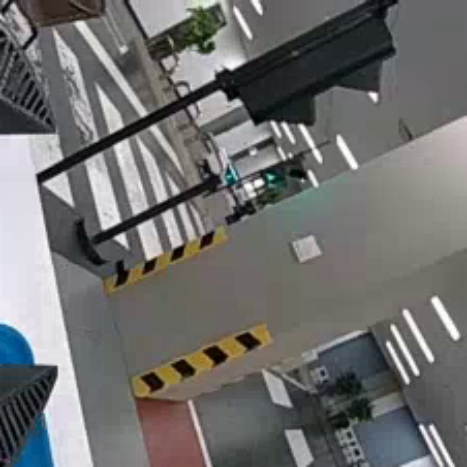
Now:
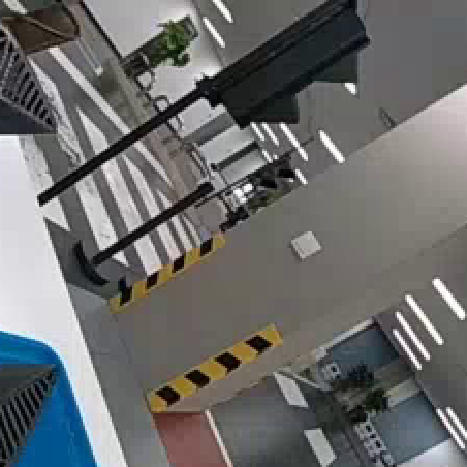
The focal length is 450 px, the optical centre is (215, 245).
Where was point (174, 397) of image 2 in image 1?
[158, 384]
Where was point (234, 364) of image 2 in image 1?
[221, 358]
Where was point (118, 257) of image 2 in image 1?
[119, 238]
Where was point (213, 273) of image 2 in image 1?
[212, 266]
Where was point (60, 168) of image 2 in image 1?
[72, 143]
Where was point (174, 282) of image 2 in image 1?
[171, 270]
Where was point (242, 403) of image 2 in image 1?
[227, 397]
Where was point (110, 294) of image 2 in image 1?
[106, 274]
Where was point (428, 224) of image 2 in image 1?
[431, 242]
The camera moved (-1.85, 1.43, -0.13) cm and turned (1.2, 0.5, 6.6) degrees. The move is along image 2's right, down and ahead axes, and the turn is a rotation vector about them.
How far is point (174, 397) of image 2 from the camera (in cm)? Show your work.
Same point in image 1: (158, 384)
Lens distortion: small
Corrected for the turn = (158, 384) rotated by (-1.2, -0.5, -6.6) degrees = (171, 400)
Parallax in x = 171 - 174 = -3 px, too small to triangulate
Depth ≈ 242.4 cm
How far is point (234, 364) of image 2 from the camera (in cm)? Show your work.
Same point in image 1: (221, 358)
Lens distortion: small
Corrected for the turn = (221, 358) rotated by (-1.2, -0.5, -6.6) degrees = (231, 367)
Parallax in x = 231 - 234 = -3 px, too small to triangulate
Depth ≈ 235.7 cm
